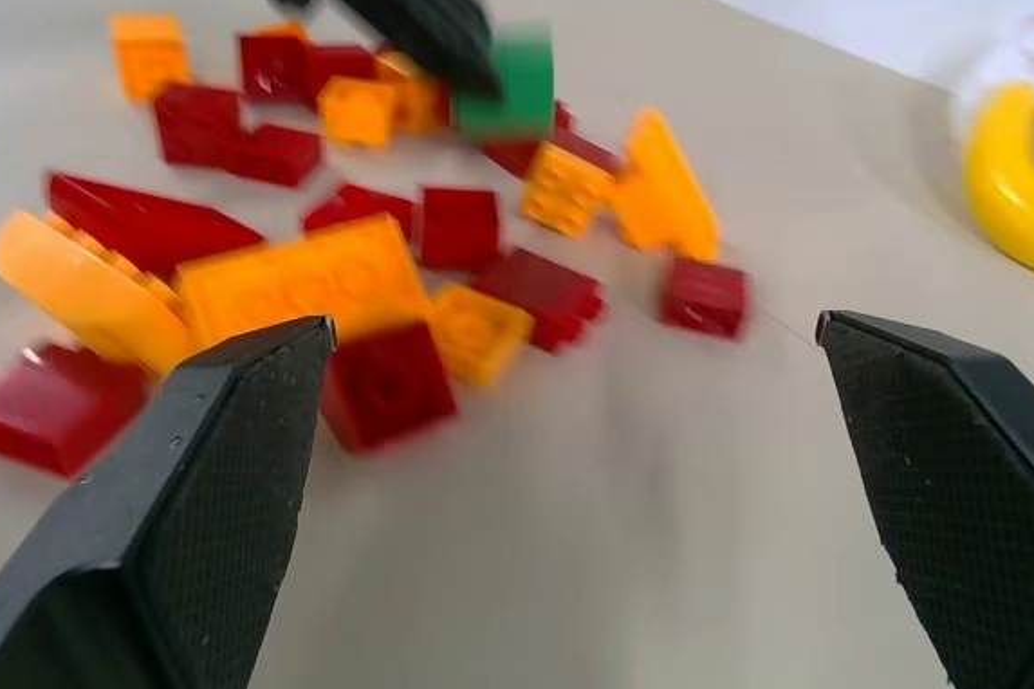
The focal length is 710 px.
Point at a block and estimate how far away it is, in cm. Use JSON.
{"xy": [387, 390], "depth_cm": 18.2}
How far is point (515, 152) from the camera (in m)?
0.30
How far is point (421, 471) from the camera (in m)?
0.20
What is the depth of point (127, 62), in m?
0.32
